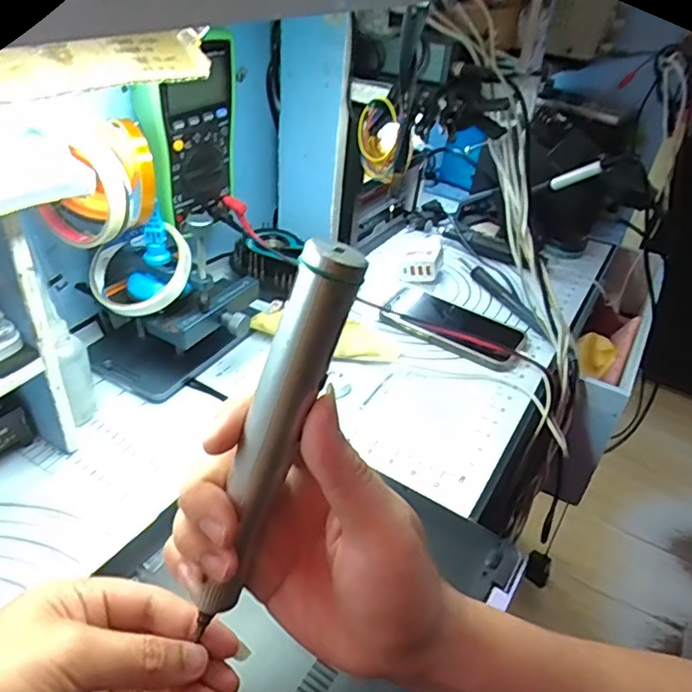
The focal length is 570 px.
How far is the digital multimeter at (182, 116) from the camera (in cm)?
50.8
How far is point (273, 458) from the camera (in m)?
0.217
